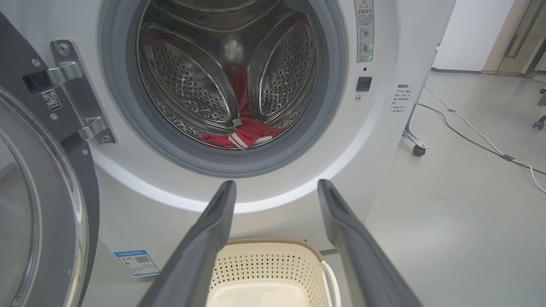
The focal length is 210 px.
Operator: Is the point at (295, 125) set back farther from the camera than the point at (44, 147)?
Robot: yes
Operator: Which is farther from the spot the photo was taken from, the point at (243, 292) or the point at (474, 224)?
Robot: The point at (474, 224) is more distant.
Operator: Report the depth value at the point at (268, 190).
Robot: Its depth is about 42.7 centimetres.
Operator: I want the one farther from the camera, the point at (94, 35) or the point at (290, 134).
Robot: The point at (290, 134).
